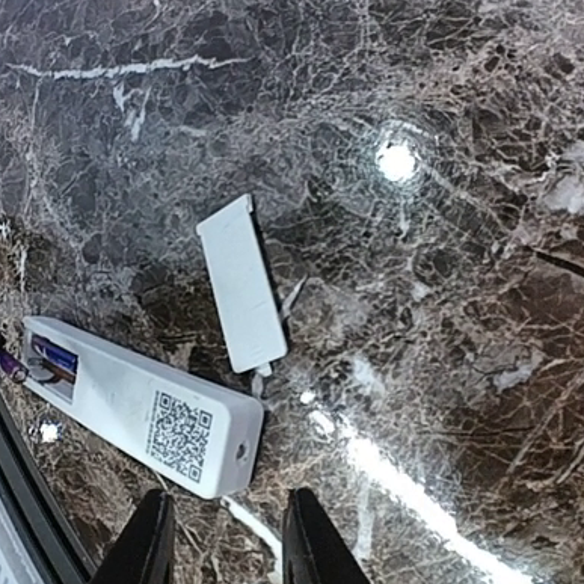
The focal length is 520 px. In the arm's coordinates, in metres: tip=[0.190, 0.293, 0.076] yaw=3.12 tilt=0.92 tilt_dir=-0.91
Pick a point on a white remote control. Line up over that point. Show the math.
White remote control: at (177, 421)
Spot straight below the gripper: (374, 456)
Error right in the picture ~ -0.063 m
Error up in the picture ~ 0.010 m
Picture right, in the arm's axes = (cos(yaw), sin(yaw)) = (cos(3.12), sin(3.12)) = (-1.000, 0.022)
Picture up, in the arm's axes = (-sin(yaw), cos(yaw)) = (-0.022, -1.000)
Move = error right * picture right + error up * picture up = -0.063 * (-1.000, 0.022) + 0.010 * (-0.022, -1.000) = (0.063, -0.011) m
Goal = tip + move = (0.190, 0.293) + (0.063, -0.011) = (0.253, 0.282) m
Length of the move = sqrt(0.063**2 + (-0.011)**2) = 0.064 m
Already lined up (within 0.02 m)? 0.064 >= 0.02, so no
